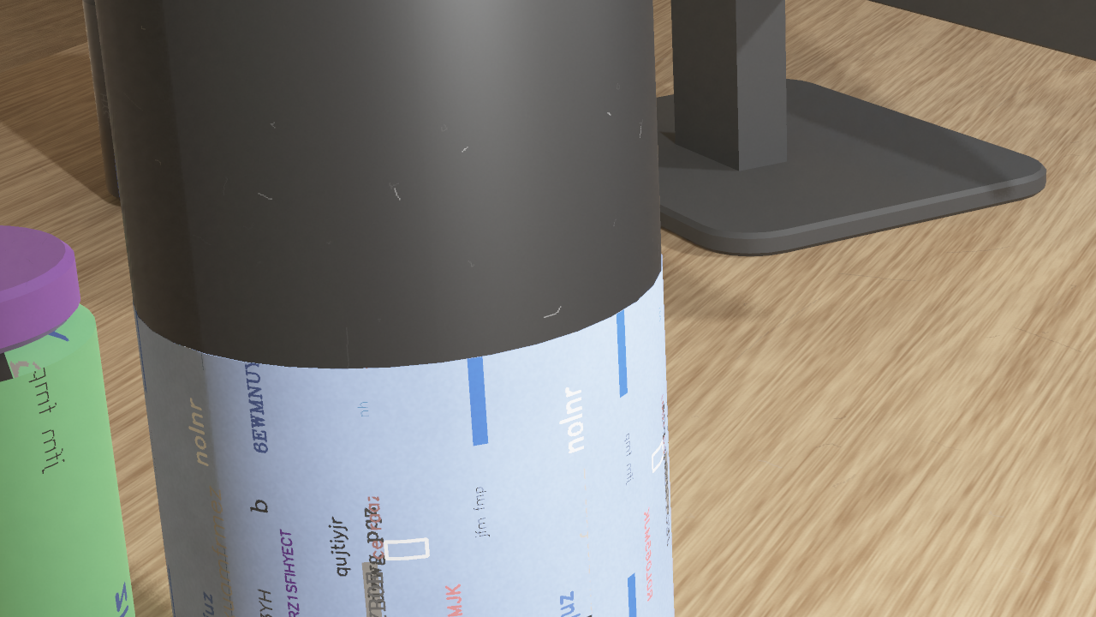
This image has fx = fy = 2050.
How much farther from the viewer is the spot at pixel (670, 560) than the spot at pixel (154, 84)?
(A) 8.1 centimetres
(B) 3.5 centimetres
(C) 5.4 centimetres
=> (C)
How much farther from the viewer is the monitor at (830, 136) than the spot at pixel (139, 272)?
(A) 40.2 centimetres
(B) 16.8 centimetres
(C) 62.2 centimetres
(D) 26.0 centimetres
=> (C)
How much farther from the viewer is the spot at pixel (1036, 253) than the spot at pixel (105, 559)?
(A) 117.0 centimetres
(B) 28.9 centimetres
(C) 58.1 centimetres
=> (B)
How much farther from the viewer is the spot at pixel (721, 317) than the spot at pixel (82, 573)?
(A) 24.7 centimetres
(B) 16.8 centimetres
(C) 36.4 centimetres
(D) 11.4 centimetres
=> (A)
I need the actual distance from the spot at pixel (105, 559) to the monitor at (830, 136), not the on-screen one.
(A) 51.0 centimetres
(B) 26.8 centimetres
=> (A)
